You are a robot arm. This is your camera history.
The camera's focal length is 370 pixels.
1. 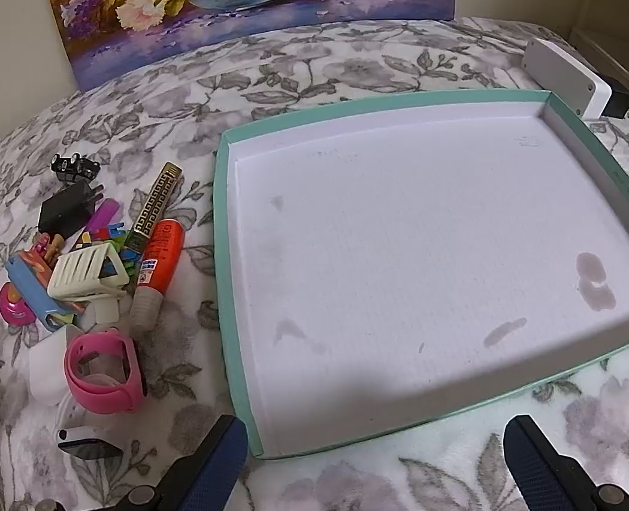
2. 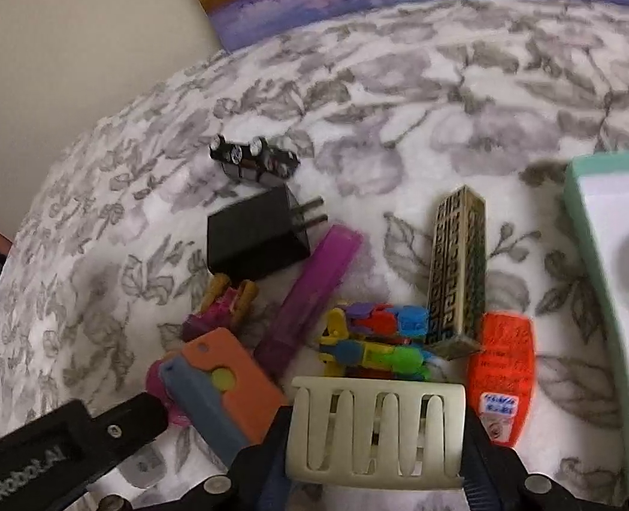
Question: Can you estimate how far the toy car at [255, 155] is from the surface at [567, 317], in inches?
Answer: Approximately 7.6 inches.

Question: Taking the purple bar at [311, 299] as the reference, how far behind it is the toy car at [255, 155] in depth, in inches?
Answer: Approximately 1.7 inches.

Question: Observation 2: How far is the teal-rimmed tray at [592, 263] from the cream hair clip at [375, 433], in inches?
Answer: Approximately 4.4 inches.

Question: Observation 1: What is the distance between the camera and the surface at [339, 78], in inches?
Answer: Approximately 13.6 inches.

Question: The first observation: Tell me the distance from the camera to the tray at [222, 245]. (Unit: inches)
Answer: Approximately 8.2 inches.

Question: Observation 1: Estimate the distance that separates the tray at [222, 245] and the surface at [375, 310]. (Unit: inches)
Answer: Approximately 3.7 inches.

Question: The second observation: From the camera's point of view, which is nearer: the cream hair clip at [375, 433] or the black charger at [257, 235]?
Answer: The cream hair clip.

